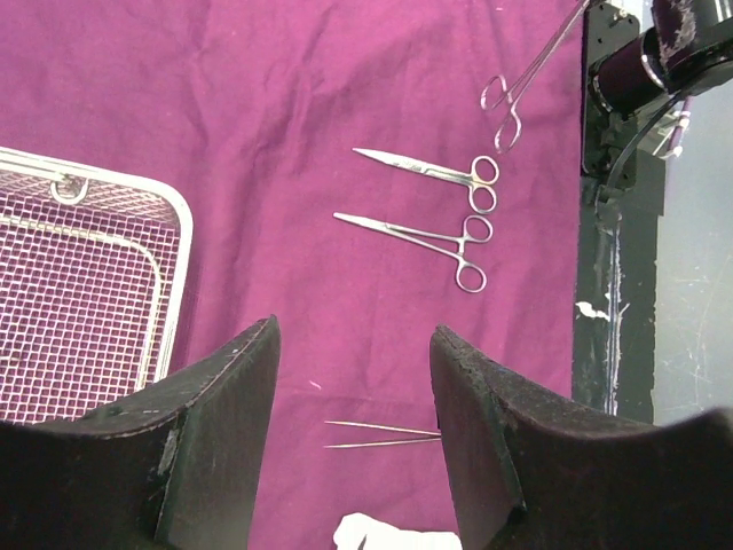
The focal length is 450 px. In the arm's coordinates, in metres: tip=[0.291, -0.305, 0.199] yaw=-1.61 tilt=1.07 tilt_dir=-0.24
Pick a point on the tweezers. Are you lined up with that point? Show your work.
Tweezers: at (426, 435)
Going straight down, the gripper lands at: (268, 344)
Offset right in the image ~ 0.124 m
Offset up in the image ~ -0.069 m
Image right, in the arm's axes = (cos(yaw), sin(yaw)) = (cos(-1.61), sin(-1.61)) = (-0.039, -0.999)
Image up, in the arm's axes = (-sin(yaw), cos(yaw)) = (0.999, -0.039)
Move = offset right * image right + offset up * image up = 0.124 * (-0.039, -0.999) + (-0.069) * (0.999, -0.039) = (-0.074, -0.121) m
Target = tip + move = (0.291, -0.305) + (-0.074, -0.121) = (0.217, -0.426) m
Length of the move = sqrt((-0.074)**2 + (-0.121)**2) = 0.142 m
Lined up (within 0.02 m)? 0.142 >= 0.02, so no
